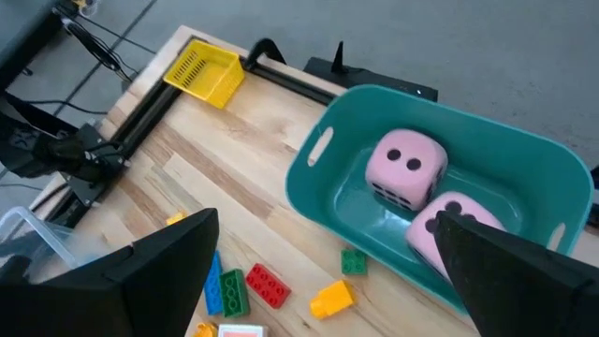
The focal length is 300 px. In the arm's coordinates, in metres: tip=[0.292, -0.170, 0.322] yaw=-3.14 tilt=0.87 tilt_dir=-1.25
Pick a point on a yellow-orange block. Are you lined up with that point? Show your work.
Yellow-orange block: at (333, 300)
Going straight down, the gripper lands at: (396, 289)
Gap right in the picture: about -0.077 m
Gap up in the picture: about -0.013 m
Picture right, in the arm's axes = (cos(yaw), sin(yaw)) = (cos(-3.14), sin(-3.14)) = (-1.000, -0.002)
Picture up, in the arm's axes = (-sin(yaw), cos(yaw)) = (0.002, -1.000)
Move = gap right * picture right + gap up * picture up = -0.077 * (-1.000, -0.002) + (-0.013) * (0.002, -1.000) = (0.077, 0.013) m
Target = tip + move = (0.292, -0.170) + (0.077, 0.013) = (0.369, -0.157) m
Length of the move = sqrt(0.077^2 + 0.013^2) = 0.078 m
Lined up (within 0.02 m)? 0.078 >= 0.02, so no
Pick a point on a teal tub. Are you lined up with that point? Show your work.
Teal tub: at (518, 172)
Going straight down, the gripper lands at: (396, 289)
Gap right in the picture: about 0.156 m
Gap up in the picture: about 0.118 m
Picture right, in the arm's axes = (cos(yaw), sin(yaw)) = (cos(-3.14), sin(-3.14)) = (-1.000, -0.002)
Picture up, in the arm's axes = (-sin(yaw), cos(yaw)) = (0.002, -1.000)
Move = gap right * picture right + gap up * picture up = 0.156 * (-1.000, -0.002) + 0.118 * (0.002, -1.000) = (-0.156, -0.118) m
Target = tip + move = (0.292, -0.170) + (-0.156, -0.118) = (0.136, -0.288) m
Length of the move = sqrt((-0.156)^2 + (-0.118)^2) = 0.196 m
Lined up (within 0.02 m)? 0.196 >= 0.02, so no
